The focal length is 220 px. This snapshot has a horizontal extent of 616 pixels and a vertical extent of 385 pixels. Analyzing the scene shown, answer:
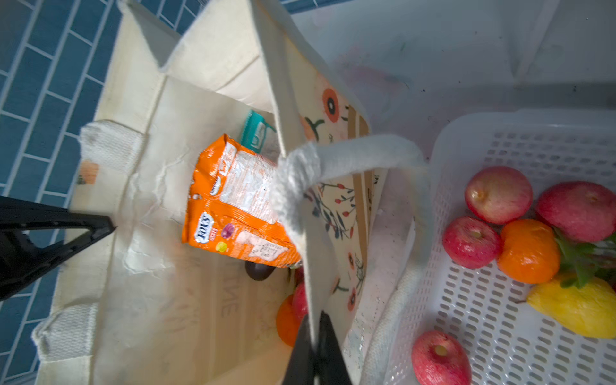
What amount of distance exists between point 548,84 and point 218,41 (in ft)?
1.319

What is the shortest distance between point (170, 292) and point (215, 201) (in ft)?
0.360

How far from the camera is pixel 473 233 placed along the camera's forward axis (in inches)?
9.88

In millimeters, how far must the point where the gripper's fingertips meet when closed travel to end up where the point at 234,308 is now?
222

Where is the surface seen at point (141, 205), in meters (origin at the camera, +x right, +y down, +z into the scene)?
(-0.165, 0.004, 0.209)

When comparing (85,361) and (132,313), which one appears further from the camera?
(132,313)

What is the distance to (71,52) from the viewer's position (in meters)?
0.455

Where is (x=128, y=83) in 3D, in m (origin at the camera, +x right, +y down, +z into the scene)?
(-0.141, -0.084, 0.166)

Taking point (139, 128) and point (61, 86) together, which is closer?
point (139, 128)

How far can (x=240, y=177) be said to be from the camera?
213 mm

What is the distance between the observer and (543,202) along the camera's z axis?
0.776ft

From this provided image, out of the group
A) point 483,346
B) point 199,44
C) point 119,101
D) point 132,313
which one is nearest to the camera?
point 199,44

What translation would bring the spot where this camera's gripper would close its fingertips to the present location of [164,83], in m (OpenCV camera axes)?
(-0.117, -0.138, 0.078)

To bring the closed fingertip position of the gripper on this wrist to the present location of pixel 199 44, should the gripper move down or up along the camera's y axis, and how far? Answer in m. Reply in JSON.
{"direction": "up", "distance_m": 0.139}

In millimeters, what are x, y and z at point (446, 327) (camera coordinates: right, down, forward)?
(175, 154, 284)

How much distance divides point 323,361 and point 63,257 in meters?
0.243

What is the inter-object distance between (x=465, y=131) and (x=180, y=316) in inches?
14.17

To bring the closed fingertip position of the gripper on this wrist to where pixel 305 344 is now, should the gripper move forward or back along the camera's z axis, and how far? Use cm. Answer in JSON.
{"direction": "back", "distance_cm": 2.0}

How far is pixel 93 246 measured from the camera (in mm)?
193

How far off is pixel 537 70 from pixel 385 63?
0.702 ft

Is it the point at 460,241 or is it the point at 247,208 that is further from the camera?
the point at 460,241

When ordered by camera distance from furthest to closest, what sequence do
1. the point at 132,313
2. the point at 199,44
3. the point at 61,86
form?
the point at 61,86
the point at 132,313
the point at 199,44

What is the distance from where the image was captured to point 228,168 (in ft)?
0.681

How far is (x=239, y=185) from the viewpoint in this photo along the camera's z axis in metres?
0.215

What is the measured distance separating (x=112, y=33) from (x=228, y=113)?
0.552 meters

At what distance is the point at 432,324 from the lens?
291 millimetres

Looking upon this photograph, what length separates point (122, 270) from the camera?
0.209 m
